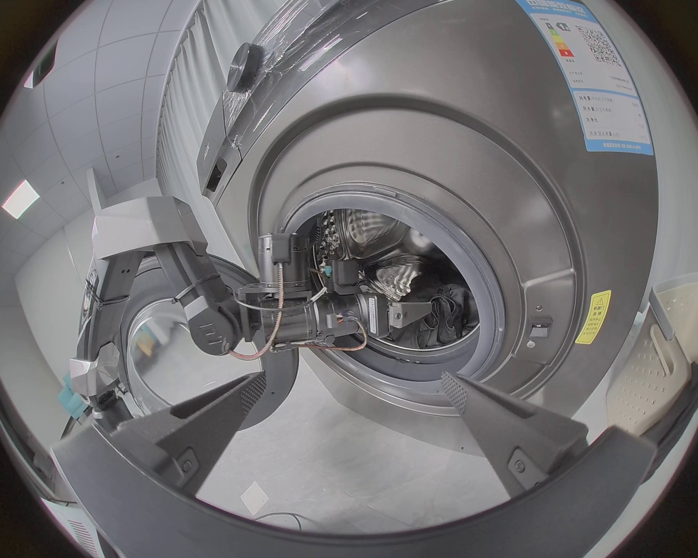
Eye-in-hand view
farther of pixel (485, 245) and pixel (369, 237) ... Pixel (369, 237).
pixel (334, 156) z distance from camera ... 15 centimeters.
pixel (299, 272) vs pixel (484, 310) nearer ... Pixel (484, 310).
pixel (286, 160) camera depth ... 18 centimeters.
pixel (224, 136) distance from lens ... 18 centimeters.
